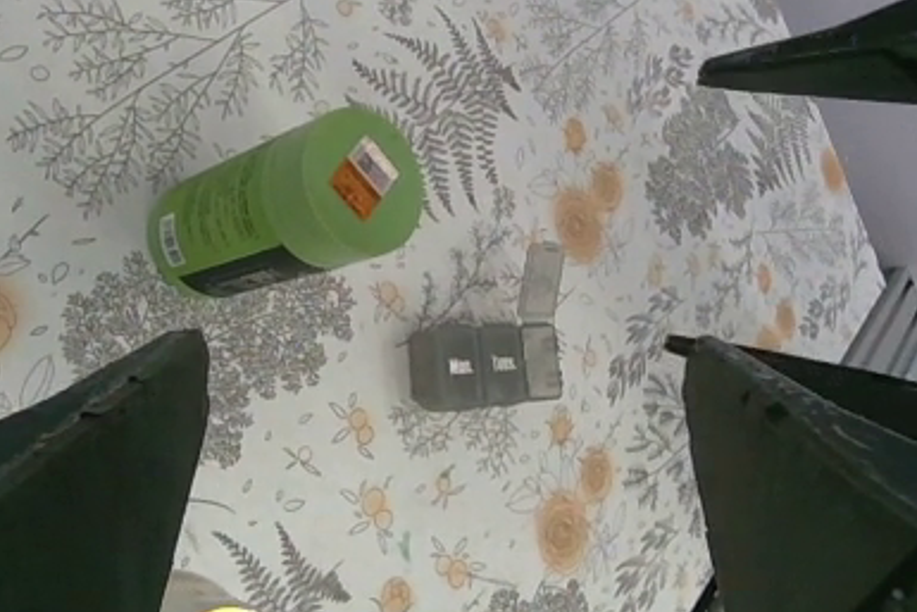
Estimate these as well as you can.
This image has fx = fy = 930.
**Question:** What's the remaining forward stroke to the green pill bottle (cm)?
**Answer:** 11.6cm

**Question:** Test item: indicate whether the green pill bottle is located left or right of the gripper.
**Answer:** Left

